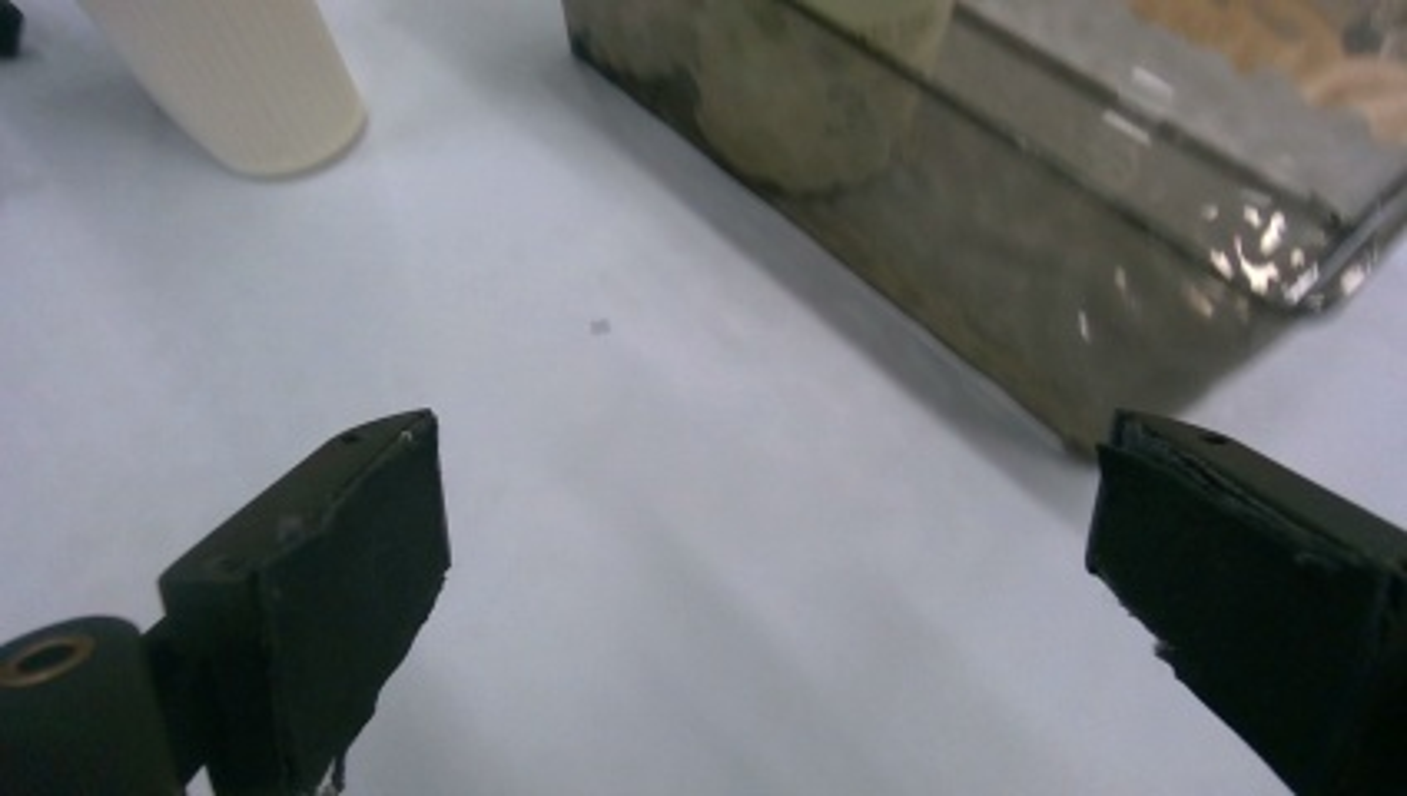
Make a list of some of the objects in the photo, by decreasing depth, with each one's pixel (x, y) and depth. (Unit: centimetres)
1. white cup: [263, 87]; 23.2 cm
2. clear plastic container: [1100, 207]; 15.0 cm

